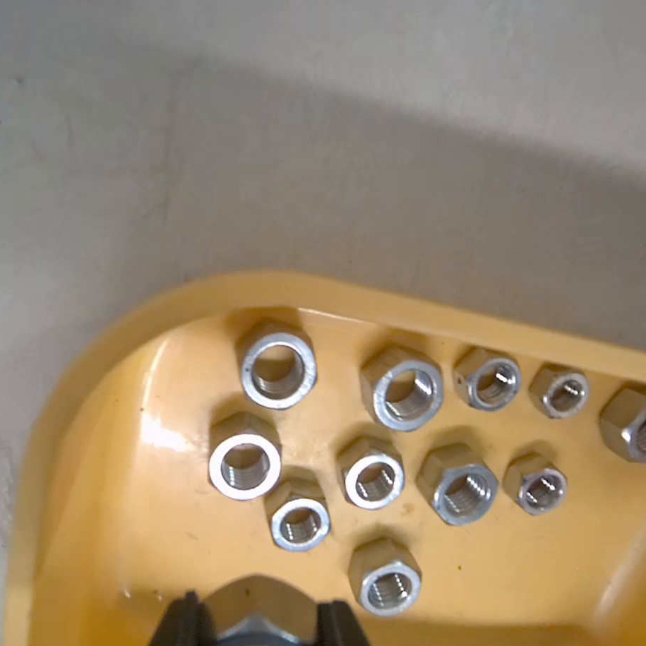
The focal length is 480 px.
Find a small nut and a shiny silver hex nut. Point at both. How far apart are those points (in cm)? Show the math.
Small nut: pixel (385, 574), depth ≈ 17.2 cm
Shiny silver hex nut: pixel (399, 377), depth ≈ 16.0 cm
Difference in the image plane ≈ 6.7 cm
Depth difference = 17.2 − 16.0 = 1.2 cm
Straight-line distance = √(difference in the image plane² + depth difference²) = √(6.7² + 1.2²) = 6.8 cm
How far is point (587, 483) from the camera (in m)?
0.186
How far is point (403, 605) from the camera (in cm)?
17.8
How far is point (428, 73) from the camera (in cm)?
13.5
